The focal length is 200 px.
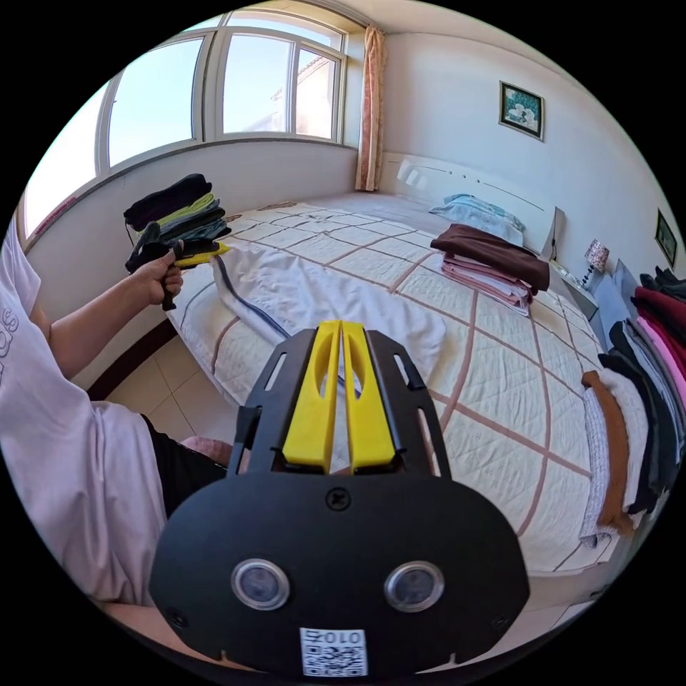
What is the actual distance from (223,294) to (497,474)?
53.7cm

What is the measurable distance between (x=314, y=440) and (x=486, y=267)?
1.811 ft

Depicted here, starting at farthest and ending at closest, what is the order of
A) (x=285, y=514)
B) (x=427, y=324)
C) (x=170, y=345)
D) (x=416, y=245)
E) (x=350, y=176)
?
(x=350, y=176) → (x=170, y=345) → (x=416, y=245) → (x=427, y=324) → (x=285, y=514)

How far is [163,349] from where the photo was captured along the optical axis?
99.7cm

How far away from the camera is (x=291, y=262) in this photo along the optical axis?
45.6 centimetres

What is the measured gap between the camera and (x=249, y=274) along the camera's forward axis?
1.361 ft

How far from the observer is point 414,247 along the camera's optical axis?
0.61 meters

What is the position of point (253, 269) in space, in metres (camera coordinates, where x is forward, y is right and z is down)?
(0.430, -0.217, -0.195)

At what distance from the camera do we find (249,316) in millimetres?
322

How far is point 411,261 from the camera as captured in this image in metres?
0.52

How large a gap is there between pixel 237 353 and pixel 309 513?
0.989 feet

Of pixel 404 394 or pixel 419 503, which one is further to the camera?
pixel 404 394

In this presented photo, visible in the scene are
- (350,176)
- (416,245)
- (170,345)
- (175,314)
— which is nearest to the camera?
(175,314)

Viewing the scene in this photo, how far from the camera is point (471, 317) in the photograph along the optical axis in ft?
1.18

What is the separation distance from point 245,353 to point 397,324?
241 millimetres

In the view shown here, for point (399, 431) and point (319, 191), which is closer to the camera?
point (399, 431)

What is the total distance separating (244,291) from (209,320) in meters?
0.09

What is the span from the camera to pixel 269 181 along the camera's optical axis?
1.01 metres

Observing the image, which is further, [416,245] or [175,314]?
[416,245]

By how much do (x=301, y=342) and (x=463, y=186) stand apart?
7.669 ft

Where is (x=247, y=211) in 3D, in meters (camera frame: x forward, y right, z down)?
(0.983, -0.597, -0.865)

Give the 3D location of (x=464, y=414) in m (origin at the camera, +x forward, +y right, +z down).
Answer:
(0.223, 0.156, 0.082)

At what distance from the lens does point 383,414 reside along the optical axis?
7.2 cm
